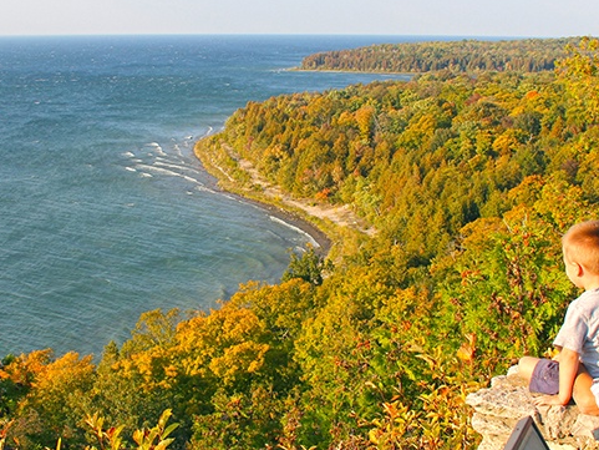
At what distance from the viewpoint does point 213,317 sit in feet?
86.6

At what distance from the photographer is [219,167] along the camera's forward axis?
73220 mm

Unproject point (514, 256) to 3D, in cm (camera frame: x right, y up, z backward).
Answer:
(222, -33, -769)

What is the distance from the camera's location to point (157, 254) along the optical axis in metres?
45.9

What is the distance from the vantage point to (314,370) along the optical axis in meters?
16.5

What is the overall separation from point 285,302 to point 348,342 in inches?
675

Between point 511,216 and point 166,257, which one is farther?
point 166,257

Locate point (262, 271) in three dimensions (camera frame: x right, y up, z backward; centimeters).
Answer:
(-227, -280, -4439)

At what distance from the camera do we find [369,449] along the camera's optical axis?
4442 millimetres

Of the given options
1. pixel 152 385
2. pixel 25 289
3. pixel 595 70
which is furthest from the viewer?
pixel 25 289

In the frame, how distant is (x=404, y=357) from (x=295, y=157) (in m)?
59.4

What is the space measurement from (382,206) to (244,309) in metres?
27.7

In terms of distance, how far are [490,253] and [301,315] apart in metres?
21.0

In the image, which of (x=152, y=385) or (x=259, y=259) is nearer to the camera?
(x=152, y=385)

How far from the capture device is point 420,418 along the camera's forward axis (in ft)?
16.8

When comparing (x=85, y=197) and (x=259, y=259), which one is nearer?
(x=259, y=259)

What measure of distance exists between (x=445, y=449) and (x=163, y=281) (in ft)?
126

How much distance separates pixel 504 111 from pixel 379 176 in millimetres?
19802

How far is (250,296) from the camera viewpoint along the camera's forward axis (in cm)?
3160

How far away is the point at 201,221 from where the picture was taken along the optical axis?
53540 mm

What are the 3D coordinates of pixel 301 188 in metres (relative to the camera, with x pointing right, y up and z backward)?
(0.17, 3.02, -63.17)

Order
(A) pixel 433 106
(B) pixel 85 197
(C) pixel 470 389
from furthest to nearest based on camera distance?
1. (A) pixel 433 106
2. (B) pixel 85 197
3. (C) pixel 470 389

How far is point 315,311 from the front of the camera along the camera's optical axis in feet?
98.9
